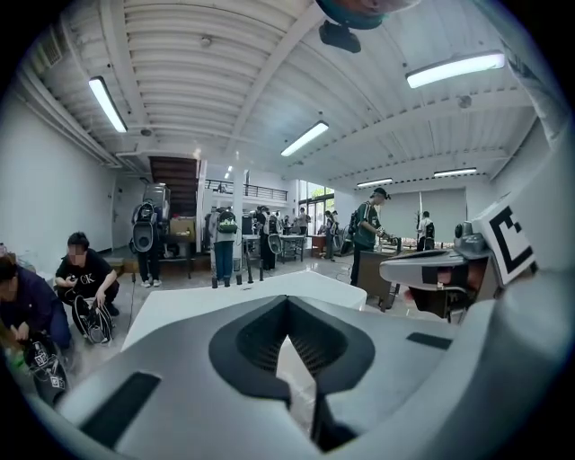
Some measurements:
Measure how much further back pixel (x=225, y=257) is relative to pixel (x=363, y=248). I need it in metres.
The extra depth of pixel (x=225, y=257) over pixel (x=363, y=248) is 0.47 m.

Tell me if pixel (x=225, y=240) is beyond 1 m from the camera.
Yes

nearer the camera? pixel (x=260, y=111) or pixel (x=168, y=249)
Of pixel (x=260, y=111) and pixel (x=168, y=249), the camera is closer to pixel (x=260, y=111).

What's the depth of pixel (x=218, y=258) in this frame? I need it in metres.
Along the camera's viewing axis, pixel (x=218, y=258) is 2.27 m out.

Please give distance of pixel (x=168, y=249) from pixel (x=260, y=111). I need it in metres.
The vector from pixel (x=168, y=249) to pixel (x=260, y=111) has a length of 3.18 m.

